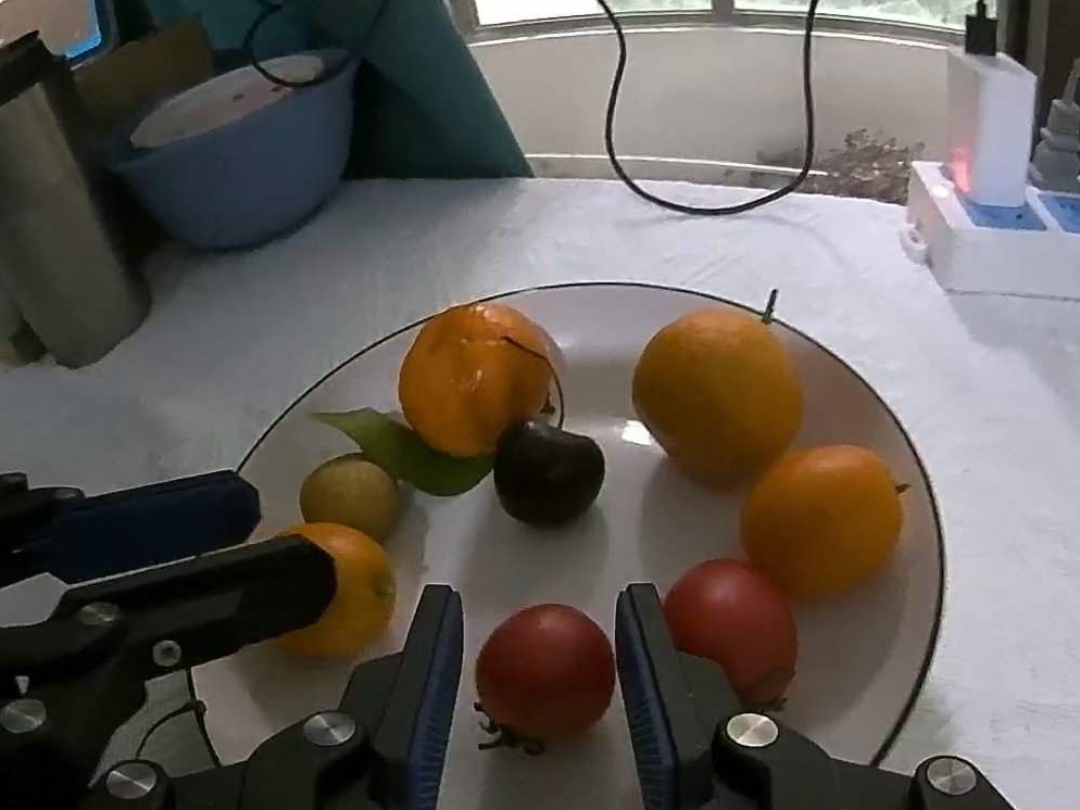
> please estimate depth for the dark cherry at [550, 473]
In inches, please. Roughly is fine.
It's roughly 6 inches from the lens.
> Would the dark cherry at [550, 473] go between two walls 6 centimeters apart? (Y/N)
Y
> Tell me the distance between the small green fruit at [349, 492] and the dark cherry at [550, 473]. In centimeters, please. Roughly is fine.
I get 5 centimeters.
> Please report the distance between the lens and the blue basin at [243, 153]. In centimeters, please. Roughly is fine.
The blue basin at [243, 153] sits about 28 centimeters away.
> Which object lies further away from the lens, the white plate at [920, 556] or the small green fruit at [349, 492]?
The small green fruit is more distant.
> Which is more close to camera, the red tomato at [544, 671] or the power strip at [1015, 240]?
The red tomato is closer.
